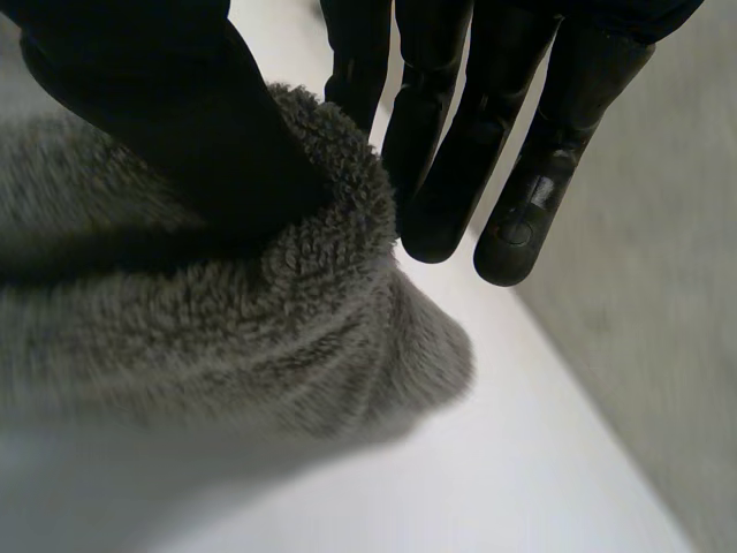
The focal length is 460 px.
Question: What's the range from the camera to the point at column 685, row 432?
[A] 7.8 in
[B] 4.7 in
[C] 21.7 in
[D] 13.0 in
Answer: C

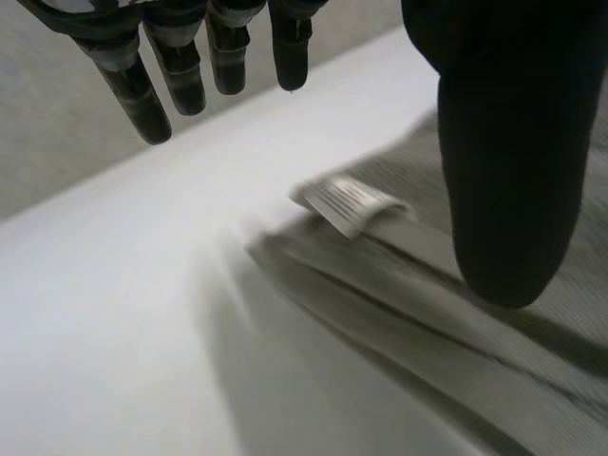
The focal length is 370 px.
Question: What's the range from the camera to the point at column 47, row 81?
[A] 10.9 in
[B] 44.2 in
[C] 21.9 in
Answer: C

